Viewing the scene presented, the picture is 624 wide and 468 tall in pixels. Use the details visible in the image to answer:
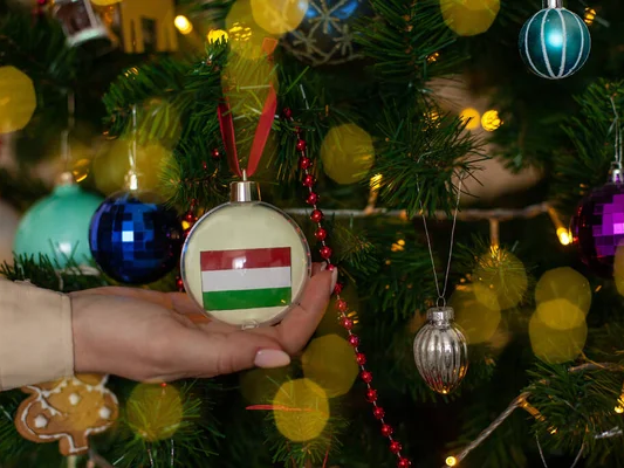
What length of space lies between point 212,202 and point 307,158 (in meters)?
0.10

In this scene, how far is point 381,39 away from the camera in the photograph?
0.59 m

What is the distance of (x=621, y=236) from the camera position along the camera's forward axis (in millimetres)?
631

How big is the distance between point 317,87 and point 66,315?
307mm

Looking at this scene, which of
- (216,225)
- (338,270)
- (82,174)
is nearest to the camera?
(216,225)

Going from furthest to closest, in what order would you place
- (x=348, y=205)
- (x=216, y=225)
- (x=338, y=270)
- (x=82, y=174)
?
(x=82, y=174) → (x=348, y=205) → (x=338, y=270) → (x=216, y=225)

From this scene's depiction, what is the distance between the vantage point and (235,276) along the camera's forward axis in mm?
557

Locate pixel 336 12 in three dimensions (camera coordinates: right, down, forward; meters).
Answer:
(0.02, -0.21, 0.65)

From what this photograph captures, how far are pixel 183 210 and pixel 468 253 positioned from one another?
284 mm

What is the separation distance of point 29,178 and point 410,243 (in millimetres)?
664

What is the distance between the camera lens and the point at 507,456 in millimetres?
776

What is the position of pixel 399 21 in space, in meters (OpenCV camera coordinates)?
(0.07, -0.18, 0.58)

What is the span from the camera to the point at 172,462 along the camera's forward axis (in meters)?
0.59

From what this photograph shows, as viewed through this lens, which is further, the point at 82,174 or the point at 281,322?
the point at 82,174

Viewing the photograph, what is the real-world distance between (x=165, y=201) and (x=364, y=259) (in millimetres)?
197

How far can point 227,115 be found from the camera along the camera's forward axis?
22.8 inches

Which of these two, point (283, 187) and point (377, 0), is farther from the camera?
point (283, 187)

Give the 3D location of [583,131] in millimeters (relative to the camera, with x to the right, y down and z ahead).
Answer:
(281, -106, 722)

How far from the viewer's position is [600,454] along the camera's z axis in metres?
0.84

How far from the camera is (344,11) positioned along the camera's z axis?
2.12 feet

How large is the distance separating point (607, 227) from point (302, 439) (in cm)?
33

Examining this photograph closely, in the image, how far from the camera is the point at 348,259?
25.1 inches

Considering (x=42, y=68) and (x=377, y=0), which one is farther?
(x=42, y=68)
